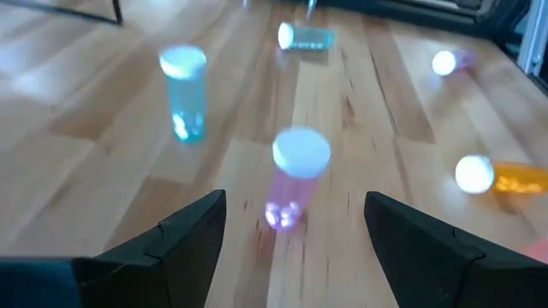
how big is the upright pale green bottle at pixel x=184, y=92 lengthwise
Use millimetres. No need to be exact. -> 67 mm.
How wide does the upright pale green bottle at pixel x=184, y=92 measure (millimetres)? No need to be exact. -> 23 mm.
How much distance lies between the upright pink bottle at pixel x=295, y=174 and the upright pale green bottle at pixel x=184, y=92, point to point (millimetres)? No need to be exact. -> 95 mm.
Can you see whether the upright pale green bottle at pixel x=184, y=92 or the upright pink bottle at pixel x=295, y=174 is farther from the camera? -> The upright pale green bottle.
